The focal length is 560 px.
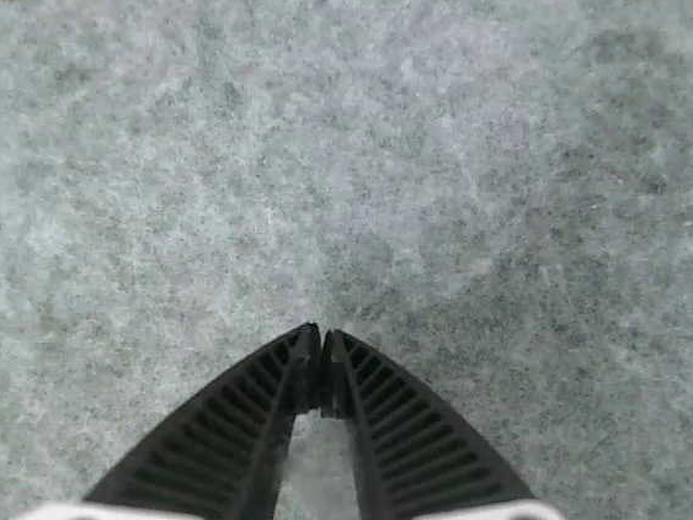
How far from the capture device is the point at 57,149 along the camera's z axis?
0.478 ft

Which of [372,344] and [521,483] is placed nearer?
[521,483]

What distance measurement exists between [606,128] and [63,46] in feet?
0.464

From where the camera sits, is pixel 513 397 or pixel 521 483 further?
pixel 513 397

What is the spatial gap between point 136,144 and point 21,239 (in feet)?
0.125

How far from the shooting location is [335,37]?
14.4cm

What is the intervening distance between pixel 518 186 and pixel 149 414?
0.353ft

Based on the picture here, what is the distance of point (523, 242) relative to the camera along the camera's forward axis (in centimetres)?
13.8

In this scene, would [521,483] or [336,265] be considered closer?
[521,483]

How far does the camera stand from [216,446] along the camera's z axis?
9.0 centimetres

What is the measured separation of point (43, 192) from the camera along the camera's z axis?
0.145 metres

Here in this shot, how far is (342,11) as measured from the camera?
0.472 feet

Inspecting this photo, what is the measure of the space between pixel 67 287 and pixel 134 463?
0.076m

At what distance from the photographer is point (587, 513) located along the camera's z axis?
0.133m

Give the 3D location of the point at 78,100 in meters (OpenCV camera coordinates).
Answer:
(-0.070, -0.042, 0.146)

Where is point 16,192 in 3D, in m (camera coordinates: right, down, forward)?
(-0.086, -0.017, 0.146)

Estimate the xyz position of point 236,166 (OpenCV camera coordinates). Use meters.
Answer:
(-0.028, -0.024, 0.143)

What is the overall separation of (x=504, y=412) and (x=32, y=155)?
136 mm

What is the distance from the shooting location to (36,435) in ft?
0.463

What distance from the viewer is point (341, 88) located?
0.143m

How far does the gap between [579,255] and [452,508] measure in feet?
0.263
